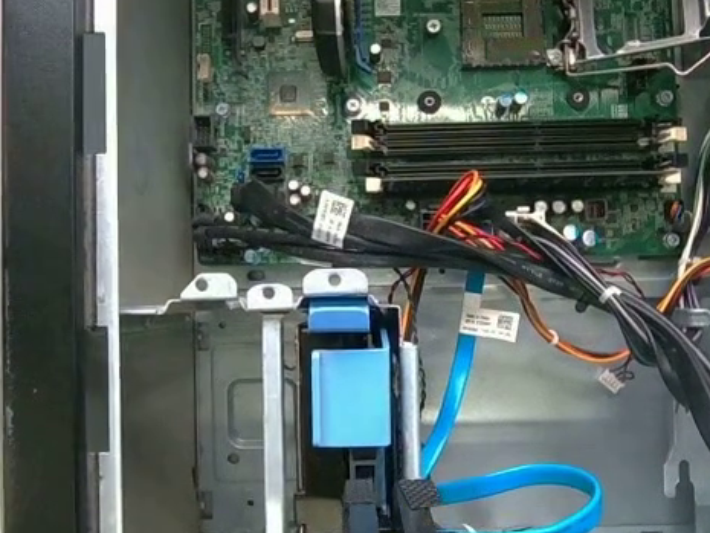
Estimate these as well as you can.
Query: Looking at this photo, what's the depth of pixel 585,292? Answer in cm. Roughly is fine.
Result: 24 centimeters
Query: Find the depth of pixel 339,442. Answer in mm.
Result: 161 millimeters
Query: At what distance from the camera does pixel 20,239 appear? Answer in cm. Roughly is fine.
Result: 15 centimeters
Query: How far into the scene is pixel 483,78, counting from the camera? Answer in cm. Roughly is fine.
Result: 31 centimeters
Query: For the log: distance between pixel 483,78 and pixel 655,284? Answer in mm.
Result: 136 millimeters
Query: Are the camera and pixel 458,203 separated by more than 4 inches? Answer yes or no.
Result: Yes
